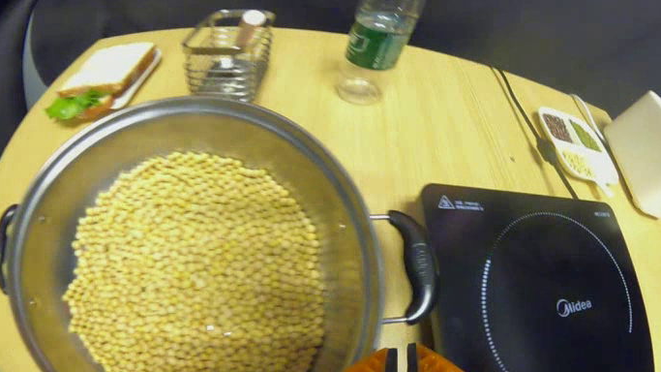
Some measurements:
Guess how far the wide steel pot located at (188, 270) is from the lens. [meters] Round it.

Close to 0.21 m.

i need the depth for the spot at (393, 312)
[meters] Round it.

The camera is 0.21 m from the spot at (393, 312).

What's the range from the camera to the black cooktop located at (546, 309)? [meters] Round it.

Roughly 0.17 m from the viewpoint.

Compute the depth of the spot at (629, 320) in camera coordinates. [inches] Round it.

Looks like 6 in.

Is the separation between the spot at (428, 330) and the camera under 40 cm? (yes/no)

Yes

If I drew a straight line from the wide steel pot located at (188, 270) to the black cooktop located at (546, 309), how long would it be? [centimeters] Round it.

roughly 27 cm

